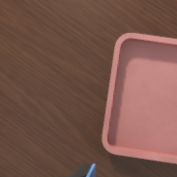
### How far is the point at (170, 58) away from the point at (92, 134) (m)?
~0.10 m

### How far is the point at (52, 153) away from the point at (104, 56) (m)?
~0.10 m

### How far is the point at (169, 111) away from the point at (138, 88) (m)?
~0.03 m

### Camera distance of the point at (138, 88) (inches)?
~7 in

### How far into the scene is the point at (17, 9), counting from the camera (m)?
~0.20 m

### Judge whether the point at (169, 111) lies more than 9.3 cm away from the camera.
Yes

